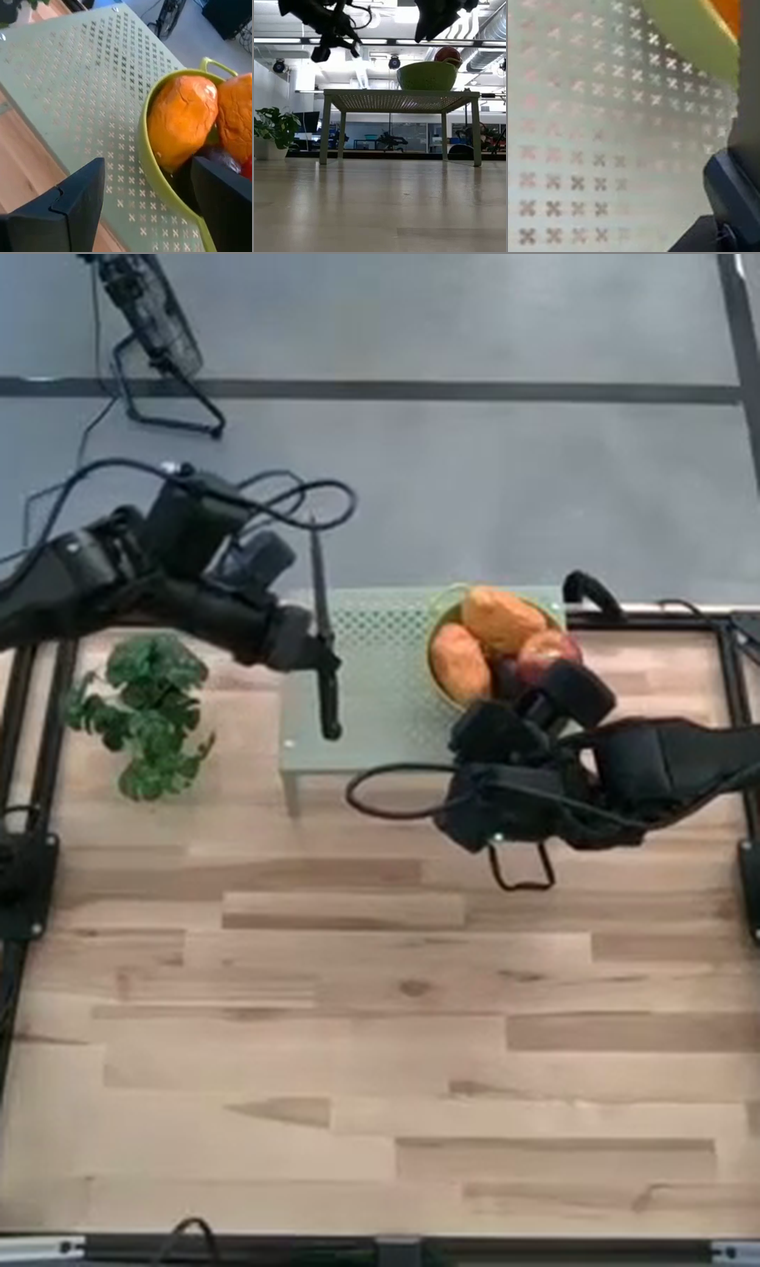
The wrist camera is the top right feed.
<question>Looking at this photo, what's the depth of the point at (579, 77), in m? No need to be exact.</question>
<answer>0.23 meters</answer>
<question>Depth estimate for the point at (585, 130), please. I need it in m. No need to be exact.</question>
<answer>0.23 meters</answer>
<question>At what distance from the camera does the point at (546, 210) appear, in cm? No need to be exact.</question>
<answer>21 centimeters</answer>
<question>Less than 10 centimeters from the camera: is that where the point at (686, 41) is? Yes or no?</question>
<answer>no</answer>
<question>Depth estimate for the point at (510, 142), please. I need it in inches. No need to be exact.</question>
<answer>8 inches</answer>
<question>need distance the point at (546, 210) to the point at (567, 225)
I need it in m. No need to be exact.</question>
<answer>0.01 meters</answer>
